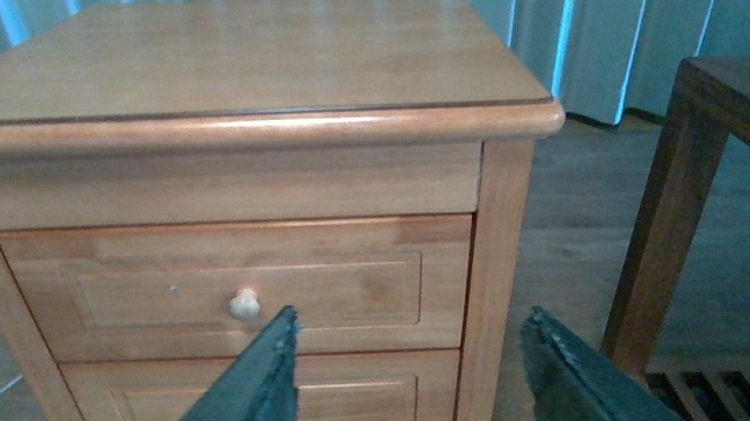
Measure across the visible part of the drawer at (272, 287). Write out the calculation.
Real size ≈ 37.8 cm
Edge pixels: (24, 297), (466, 281)
Apparent size = √((466 − 24)² + (297 − 281)²) = 442 px
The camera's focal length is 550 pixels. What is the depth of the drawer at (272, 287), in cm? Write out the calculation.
Distance from the camera = focal length × real size ÷ apparent size = 550 × 37.8 ÷ 442 = 47.0 cm
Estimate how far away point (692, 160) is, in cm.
56.4
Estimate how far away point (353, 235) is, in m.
0.43
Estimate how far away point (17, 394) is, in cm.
80.9
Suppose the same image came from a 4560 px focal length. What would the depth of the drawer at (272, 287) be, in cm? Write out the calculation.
Distance from the camera = focal length × real size ÷ apparent size = 4560 × 37.8 ÷ 442 = 390.0 cm
